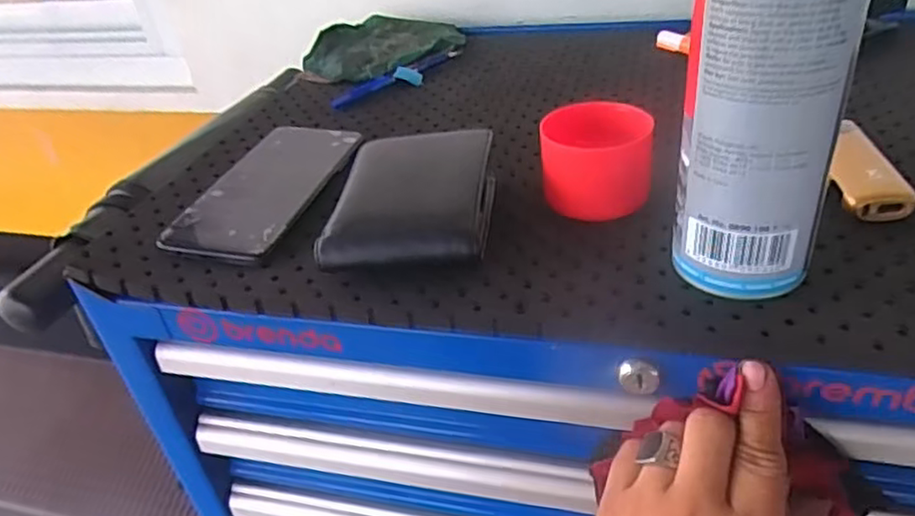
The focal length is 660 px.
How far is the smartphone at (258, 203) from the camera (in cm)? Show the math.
Edge pixels: (157, 245), (361, 136)
True size across the line of sight ≈ 16.1 cm
Apparent size = √((361 - 157)² + (245 - 136)²) = 231 px
Depth = focal length · true size / apparent size = 660 · 16.1 / 231 = 46.0 cm
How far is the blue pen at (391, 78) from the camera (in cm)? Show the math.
Edge pixels: (335, 98), (458, 55)
True size across the line of sight ≈ 11.9 cm
Apparent size = √((458 - 335)² + (98 - 55)²) = 130 px
Depth = focal length · true size / apparent size = 660 · 11.9 / 130 = 60.4 cm
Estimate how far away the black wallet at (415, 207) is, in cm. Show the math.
Edge pixels: (317, 238), (486, 238)
True size across the line of sight ≈ 9.8 cm
Apparent size = 486 - 317 = 169 px
Depth = focal length · true size / apparent size = 660 · 9.8 / 169 = 38.3 cm
